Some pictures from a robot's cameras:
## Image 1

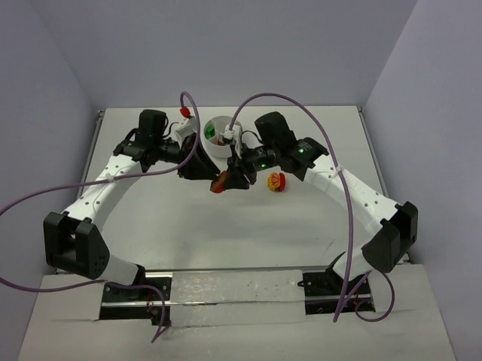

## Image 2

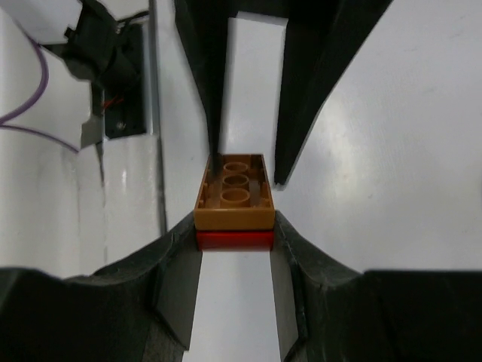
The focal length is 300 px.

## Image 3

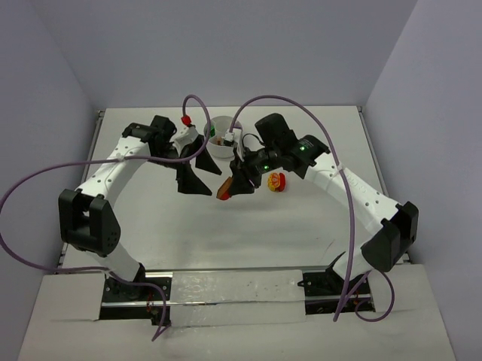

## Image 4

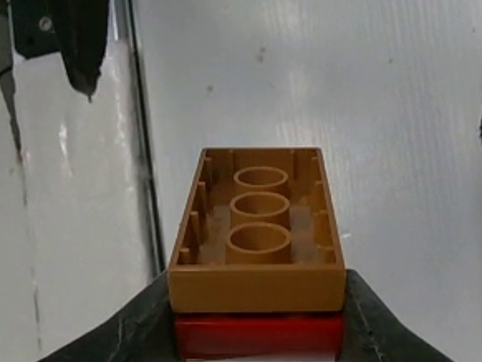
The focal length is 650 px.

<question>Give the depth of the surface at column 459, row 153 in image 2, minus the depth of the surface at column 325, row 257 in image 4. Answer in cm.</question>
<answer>23.7 centimeters</answer>
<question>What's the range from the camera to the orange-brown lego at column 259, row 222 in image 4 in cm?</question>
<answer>13.6 centimeters</answer>
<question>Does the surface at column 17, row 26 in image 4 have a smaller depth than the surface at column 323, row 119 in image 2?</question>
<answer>Nope</answer>
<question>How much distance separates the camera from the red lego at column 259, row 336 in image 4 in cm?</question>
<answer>12.0 centimeters</answer>
